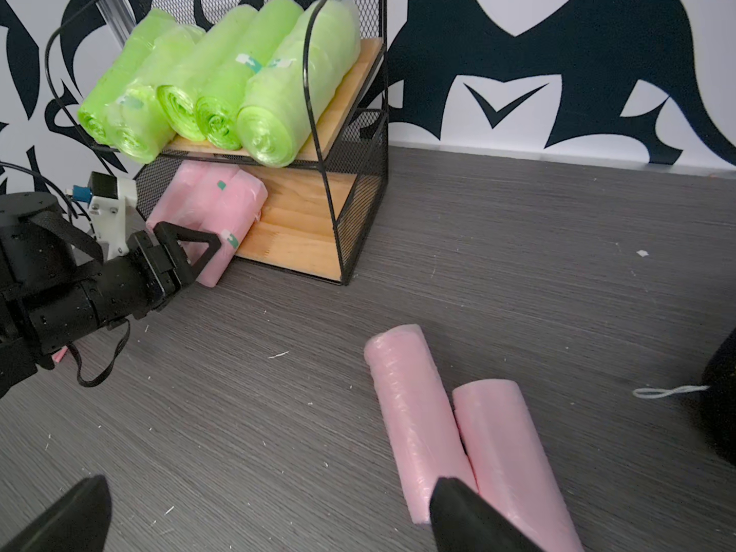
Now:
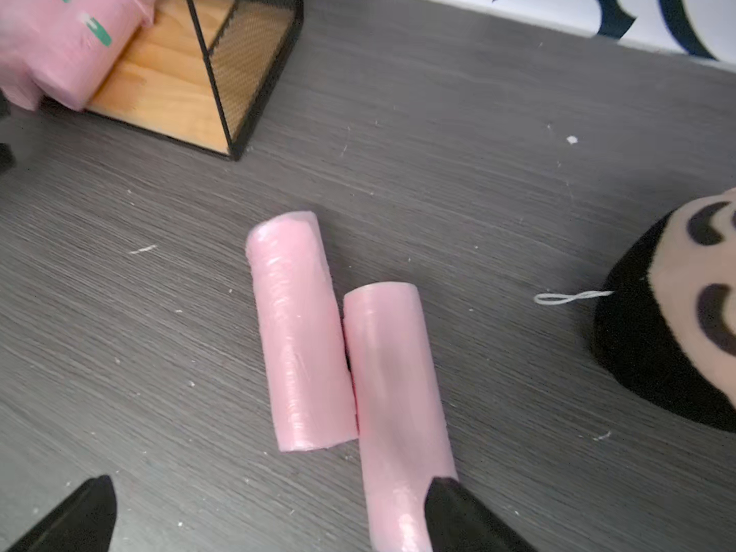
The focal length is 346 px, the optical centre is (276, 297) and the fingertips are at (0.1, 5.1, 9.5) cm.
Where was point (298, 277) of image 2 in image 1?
[413, 376]
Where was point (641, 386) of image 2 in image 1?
out of view
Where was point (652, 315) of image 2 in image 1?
out of view
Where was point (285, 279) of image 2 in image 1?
[402, 377]
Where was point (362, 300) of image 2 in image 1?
[470, 394]
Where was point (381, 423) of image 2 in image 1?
[503, 501]
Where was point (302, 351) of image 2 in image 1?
[424, 436]
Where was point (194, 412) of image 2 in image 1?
[330, 489]
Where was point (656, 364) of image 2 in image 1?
out of view
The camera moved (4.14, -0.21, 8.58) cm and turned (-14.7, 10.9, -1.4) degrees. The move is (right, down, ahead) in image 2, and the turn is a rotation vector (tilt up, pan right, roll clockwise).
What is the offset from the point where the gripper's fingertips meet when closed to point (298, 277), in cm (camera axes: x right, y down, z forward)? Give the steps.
In image 1: (413, 376)
Lens distortion: small
Corrected for the turn = (413, 376) rotated by (14.7, -10.9, 1.4) degrees = (338, 286)
Parallax in x = 338 - 298 = 40 px
Pixels from centre = 338 - 276 = 62 px
Depth = (focal length * move right - pixels from centre * move ahead) / parallax = (346 * 4.14 - 62 * 8.58) / 40 = (1432.44 - 531.96) / 40 = 900.48 / 40 = 22.5 cm
Right of the camera = (x - centre x) * depth / focal length = (298 - 276) * 22.5 / 346 = 1.4 cm
Down from the camera = (y - centre y) * depth / focal length = (277 - 297) * 22.5 / 346 = -1.3 cm
Offset = (right, down, depth) - fingertips = (1.4, -1.3, 22.5) - (0.1, 5.1, 9.5) = (1.3, -6.4, 13.0) cm
Would closing now pinch that exact spot? no
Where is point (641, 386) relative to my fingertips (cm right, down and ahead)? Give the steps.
In image 1: out of view, so can't triangulate
Depth by eye ≈ 19.2 cm
Right of the camera ≈ 20.4 cm
Down from the camera ≈ 4.6 cm
Offset = (right, down, depth) - fingertips = (20.4, 4.6, 19.2) - (0.1, 5.1, 9.5) = (20.3, -0.5, 9.7) cm
Would closing now pinch that exact spot? no
